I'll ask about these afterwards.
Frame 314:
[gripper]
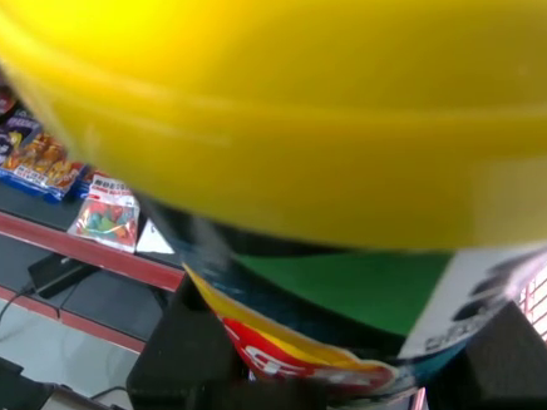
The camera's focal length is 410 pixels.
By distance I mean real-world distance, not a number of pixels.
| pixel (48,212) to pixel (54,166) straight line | 8.7 cm |
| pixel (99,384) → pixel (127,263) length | 58.7 cm |
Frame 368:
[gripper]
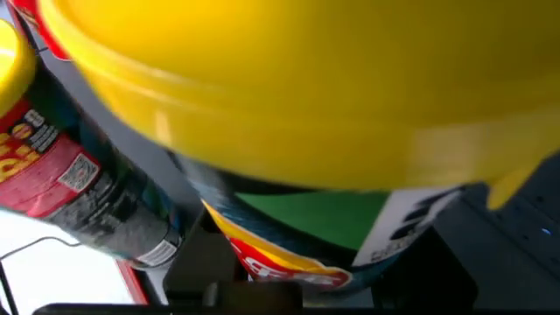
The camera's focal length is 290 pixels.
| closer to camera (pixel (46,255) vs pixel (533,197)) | Pixel (533,197) |
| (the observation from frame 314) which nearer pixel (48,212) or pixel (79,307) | Pixel (48,212) |
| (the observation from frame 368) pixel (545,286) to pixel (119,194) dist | 34.7 cm |
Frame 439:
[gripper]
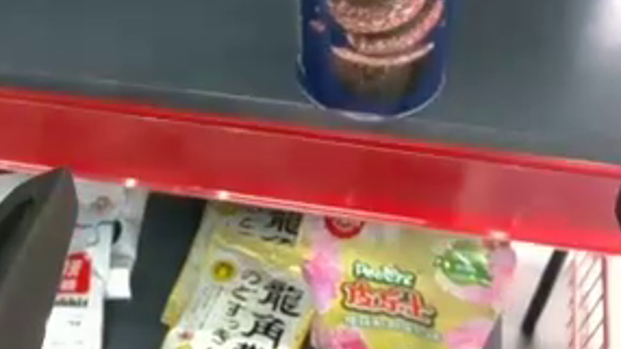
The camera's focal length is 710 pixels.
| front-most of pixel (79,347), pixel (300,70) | Pixel (300,70) |
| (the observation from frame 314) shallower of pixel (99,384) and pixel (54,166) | Pixel (54,166) |
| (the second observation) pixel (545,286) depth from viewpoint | 24.6 cm |
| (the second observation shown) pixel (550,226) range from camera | 22.8 cm |
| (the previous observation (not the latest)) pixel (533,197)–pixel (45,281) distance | 44.2 cm |
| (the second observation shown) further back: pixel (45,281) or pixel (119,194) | Pixel (45,281) |
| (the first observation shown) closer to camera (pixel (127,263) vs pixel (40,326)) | Pixel (127,263) |
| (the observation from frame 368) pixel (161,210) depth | 22.5 cm |
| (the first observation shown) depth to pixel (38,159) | 76.5 cm |
